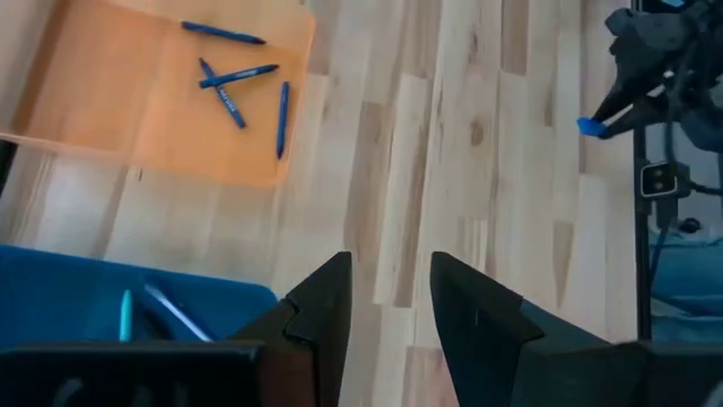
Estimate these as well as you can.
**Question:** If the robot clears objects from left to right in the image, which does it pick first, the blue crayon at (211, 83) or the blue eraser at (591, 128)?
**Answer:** the blue crayon

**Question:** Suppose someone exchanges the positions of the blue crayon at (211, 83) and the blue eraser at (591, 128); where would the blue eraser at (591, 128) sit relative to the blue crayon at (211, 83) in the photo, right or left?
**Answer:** left

